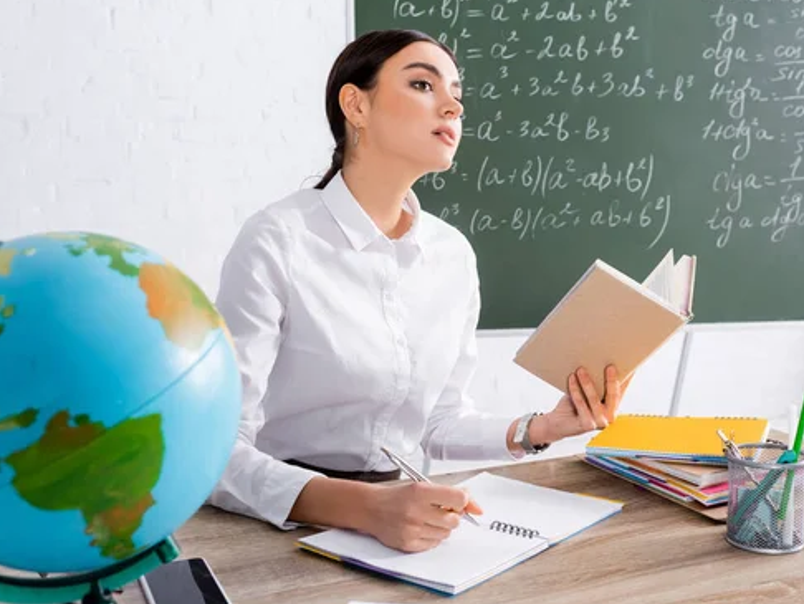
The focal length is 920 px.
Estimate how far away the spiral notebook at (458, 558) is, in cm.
96.9
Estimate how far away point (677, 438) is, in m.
1.226
